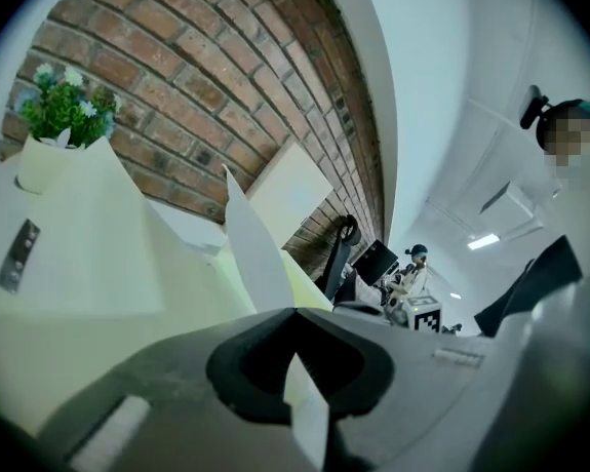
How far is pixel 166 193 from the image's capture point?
30.5 cm

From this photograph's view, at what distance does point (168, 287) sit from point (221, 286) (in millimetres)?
99

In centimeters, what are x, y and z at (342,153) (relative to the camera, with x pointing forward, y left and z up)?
(58.7, -20.0, 34.5)

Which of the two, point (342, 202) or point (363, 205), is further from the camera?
point (363, 205)

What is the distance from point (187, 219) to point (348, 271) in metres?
1.60

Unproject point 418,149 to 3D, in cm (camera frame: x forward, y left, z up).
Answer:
(68.7, -71.7, 49.3)

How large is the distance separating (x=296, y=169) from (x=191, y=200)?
297mm

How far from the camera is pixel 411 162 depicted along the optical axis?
755 millimetres

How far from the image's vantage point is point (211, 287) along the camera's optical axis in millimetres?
251

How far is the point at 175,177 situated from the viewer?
29.7cm

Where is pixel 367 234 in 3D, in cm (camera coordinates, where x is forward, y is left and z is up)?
(165.5, -81.7, 1.3)

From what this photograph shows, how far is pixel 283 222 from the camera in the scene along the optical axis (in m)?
0.52

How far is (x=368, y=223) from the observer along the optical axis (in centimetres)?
142.4

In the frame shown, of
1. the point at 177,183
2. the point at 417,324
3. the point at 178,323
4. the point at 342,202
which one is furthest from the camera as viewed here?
the point at 342,202

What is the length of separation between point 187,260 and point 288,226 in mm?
352

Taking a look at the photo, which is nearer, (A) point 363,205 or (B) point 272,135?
(B) point 272,135

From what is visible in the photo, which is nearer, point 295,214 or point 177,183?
point 177,183

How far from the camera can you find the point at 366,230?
1.53 metres

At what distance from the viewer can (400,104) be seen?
0.36 meters

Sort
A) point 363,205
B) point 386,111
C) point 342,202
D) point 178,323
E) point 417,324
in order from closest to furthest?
point 178,323 < point 417,324 < point 386,111 < point 342,202 < point 363,205

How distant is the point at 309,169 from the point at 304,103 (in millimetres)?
199

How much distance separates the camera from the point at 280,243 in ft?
1.93

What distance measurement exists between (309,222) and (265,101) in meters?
0.56
